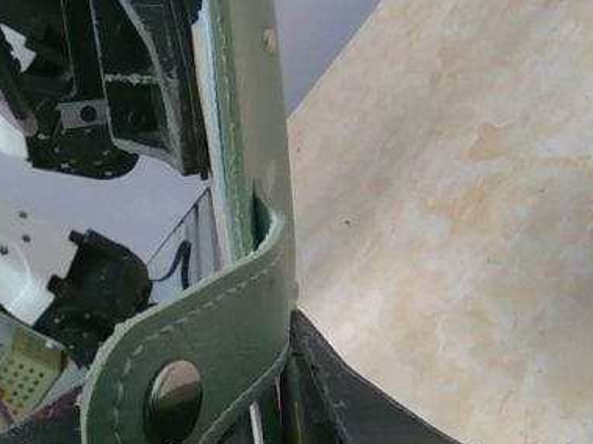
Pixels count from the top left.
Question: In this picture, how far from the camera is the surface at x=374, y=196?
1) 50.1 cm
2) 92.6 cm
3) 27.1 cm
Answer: 1) 50.1 cm

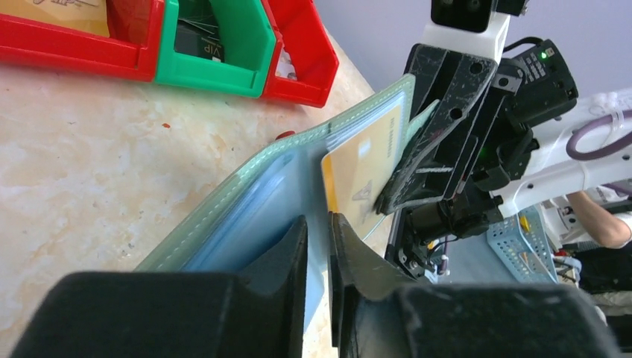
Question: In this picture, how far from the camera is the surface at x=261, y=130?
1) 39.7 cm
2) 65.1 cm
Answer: 1) 39.7 cm

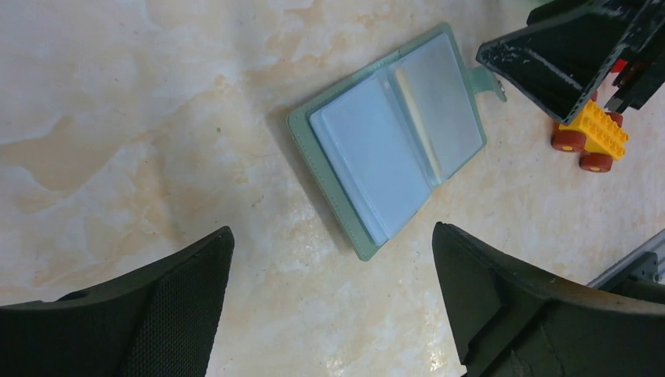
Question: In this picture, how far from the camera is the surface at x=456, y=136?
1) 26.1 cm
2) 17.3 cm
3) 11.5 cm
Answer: 1) 26.1 cm

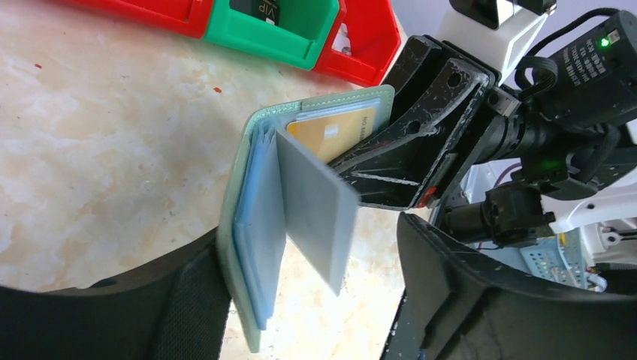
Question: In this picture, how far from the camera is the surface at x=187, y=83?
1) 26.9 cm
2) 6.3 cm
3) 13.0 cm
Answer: 1) 26.9 cm

